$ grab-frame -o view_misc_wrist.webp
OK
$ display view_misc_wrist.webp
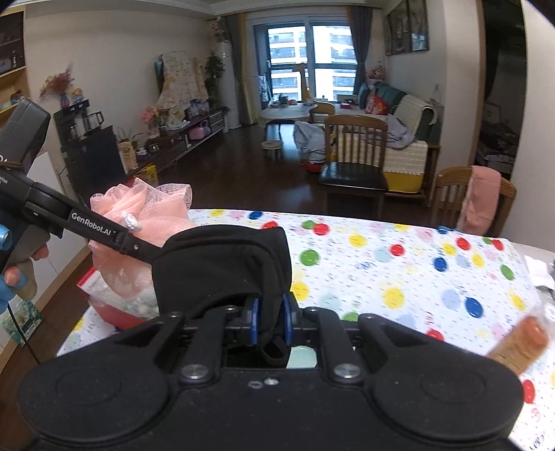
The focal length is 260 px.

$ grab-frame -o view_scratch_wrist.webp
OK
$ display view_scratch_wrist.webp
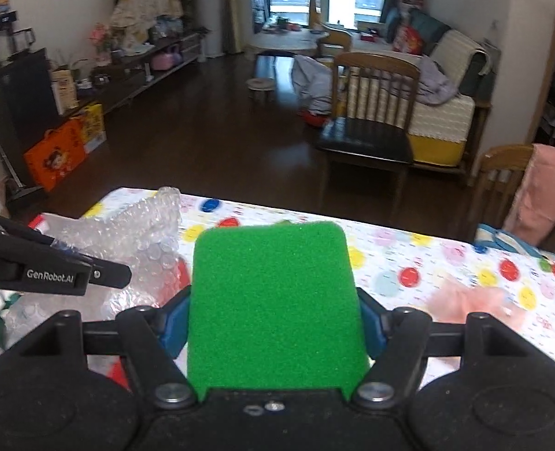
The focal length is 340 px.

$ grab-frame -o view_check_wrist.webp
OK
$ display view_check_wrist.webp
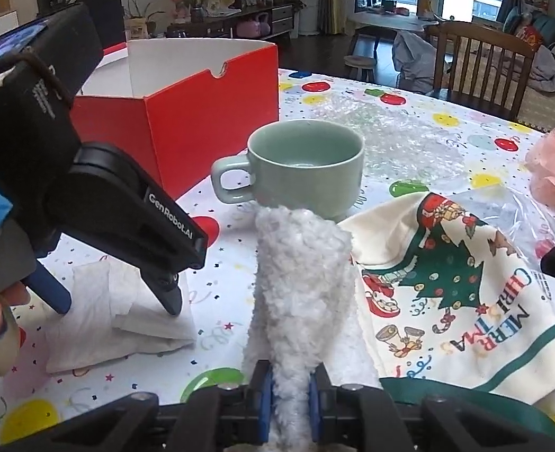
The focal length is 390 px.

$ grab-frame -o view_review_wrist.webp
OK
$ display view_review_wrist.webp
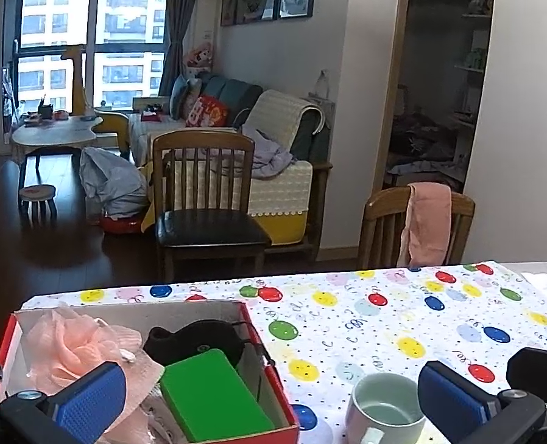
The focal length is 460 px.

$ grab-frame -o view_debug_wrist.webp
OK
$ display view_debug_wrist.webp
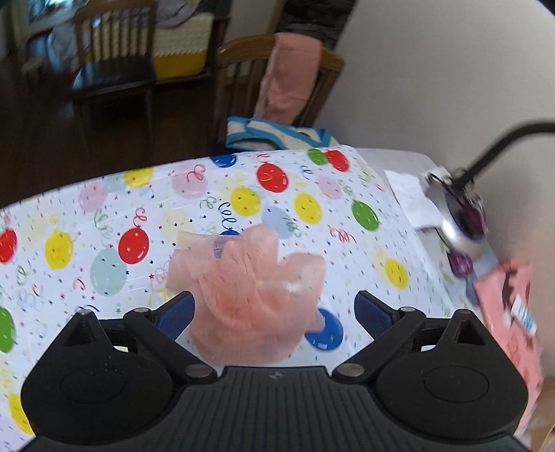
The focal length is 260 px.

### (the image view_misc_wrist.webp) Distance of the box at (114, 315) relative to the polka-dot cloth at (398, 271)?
Straight-line distance, the polka-dot cloth at (398, 271) to the box at (114, 315): 53.0 cm.

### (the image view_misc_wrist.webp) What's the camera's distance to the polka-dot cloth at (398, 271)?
The range from the camera to the polka-dot cloth at (398, 271) is 47.7 cm.

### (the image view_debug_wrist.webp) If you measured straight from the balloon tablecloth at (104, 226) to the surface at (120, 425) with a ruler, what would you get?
Between the balloon tablecloth at (104, 226) and the surface at (120, 425), the distance is 26.8 cm.

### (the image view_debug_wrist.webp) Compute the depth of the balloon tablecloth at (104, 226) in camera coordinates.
The balloon tablecloth at (104, 226) lies at roughly 24.6 cm from the camera.

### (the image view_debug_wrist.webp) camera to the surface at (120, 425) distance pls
The camera sees the surface at (120, 425) at a depth of 3.5 cm.

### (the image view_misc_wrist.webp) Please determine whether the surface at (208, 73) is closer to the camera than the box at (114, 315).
no

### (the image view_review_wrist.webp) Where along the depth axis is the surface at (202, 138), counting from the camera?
From the look of it, the surface at (202, 138) is 194.8 cm from the camera.

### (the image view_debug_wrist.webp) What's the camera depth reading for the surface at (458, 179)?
The z-distance from the camera to the surface at (458, 179) is 40.2 cm.

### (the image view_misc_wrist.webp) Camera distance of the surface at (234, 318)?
The distance from the camera to the surface at (234, 318) comes out to 9.8 cm.

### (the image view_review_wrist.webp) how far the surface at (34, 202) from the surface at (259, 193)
The surface at (34, 202) and the surface at (259, 193) sit about 190.0 cm from each other.

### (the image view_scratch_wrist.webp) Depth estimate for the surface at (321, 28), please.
The picture puts the surface at (321, 28) at a depth of 381.9 cm.

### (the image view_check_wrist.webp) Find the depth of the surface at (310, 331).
Measured from the camera, the surface at (310, 331) is 12.4 cm away.

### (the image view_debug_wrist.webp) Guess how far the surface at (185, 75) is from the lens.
From the lens, the surface at (185, 75) is about 135.8 cm away.

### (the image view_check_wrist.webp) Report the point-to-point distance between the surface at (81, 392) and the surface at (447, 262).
The distance separating the surface at (81, 392) and the surface at (447, 262) is roughly 25.5 cm.

